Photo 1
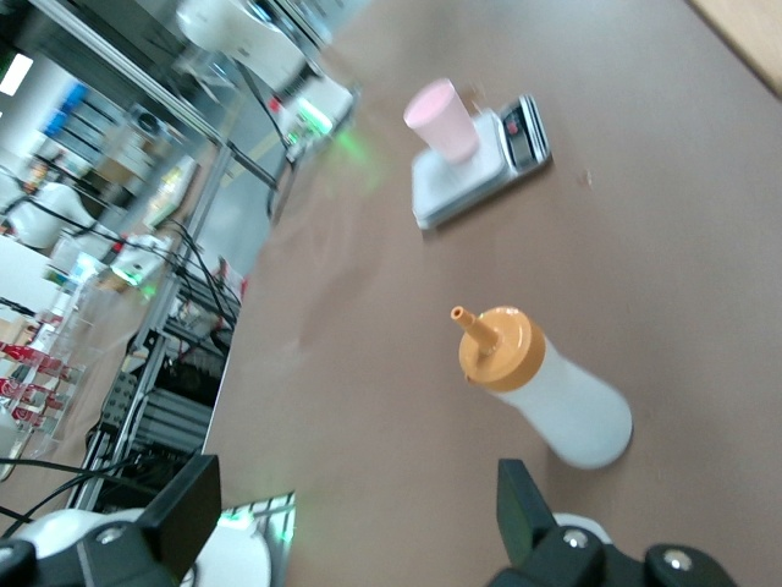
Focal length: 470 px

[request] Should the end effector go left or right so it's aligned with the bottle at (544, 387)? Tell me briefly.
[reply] Hmm, right.
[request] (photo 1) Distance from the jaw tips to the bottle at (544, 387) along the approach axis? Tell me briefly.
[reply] 136 millimetres forward.
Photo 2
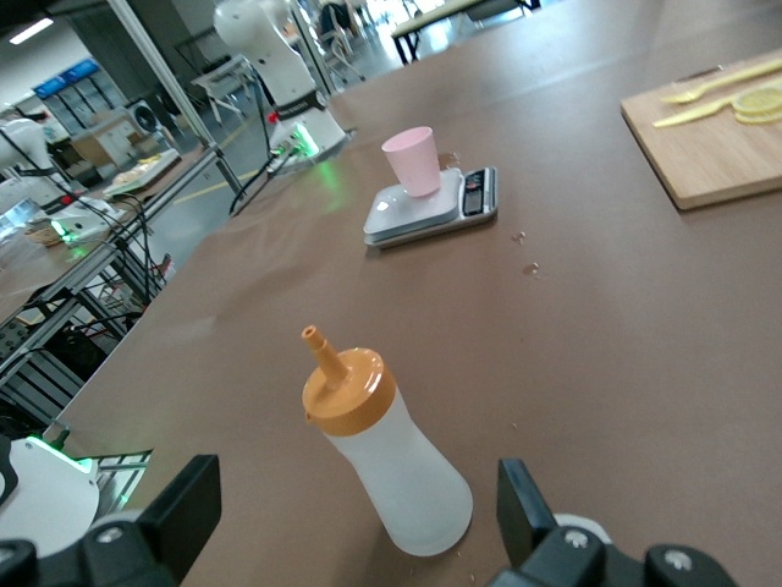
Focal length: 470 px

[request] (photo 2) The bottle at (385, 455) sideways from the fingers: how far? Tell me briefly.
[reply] It's 7 millimetres right.
